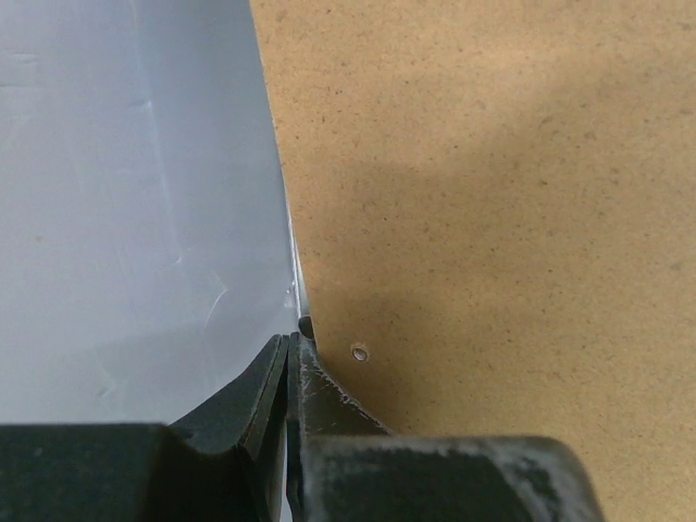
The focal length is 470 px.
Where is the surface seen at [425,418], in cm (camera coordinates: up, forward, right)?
(-3.8, 11.5, 1.9)

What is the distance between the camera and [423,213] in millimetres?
94

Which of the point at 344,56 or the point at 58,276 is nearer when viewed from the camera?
the point at 344,56

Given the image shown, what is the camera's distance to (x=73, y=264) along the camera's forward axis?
11.2cm

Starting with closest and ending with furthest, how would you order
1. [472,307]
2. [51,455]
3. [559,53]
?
[51,455] < [559,53] < [472,307]

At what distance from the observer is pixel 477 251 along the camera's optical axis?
0.093m

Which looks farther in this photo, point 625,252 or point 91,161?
point 91,161

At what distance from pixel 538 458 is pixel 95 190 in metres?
0.115

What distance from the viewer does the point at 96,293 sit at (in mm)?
119

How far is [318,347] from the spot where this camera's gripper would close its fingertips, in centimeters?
2.8

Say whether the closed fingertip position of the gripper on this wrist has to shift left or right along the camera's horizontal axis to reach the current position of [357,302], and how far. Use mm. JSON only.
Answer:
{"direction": "right", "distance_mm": 20}

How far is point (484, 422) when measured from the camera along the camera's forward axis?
0.108 meters

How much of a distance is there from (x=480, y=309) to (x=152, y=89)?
0.098 metres

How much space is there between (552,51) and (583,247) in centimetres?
3.3

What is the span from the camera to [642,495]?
101 mm

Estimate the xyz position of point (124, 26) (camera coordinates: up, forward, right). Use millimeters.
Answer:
(57, 109, -54)

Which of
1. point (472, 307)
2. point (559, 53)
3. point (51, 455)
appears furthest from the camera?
point (472, 307)

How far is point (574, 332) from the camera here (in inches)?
3.62

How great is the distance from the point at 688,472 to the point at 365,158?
0.088 metres

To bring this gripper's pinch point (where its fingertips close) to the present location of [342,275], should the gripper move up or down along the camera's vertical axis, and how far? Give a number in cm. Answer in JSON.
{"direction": "up", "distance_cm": 2.3}

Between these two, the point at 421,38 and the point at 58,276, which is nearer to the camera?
the point at 421,38

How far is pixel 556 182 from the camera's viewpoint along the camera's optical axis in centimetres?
8.2

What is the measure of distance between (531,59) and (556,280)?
0.039m

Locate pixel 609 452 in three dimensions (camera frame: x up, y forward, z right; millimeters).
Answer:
(-40, 99, 54)

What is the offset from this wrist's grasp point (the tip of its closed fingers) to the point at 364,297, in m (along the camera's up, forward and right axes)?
(0.018, -0.039, 0.021)

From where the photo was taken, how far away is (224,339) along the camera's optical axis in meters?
0.163

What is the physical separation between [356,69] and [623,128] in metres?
0.045
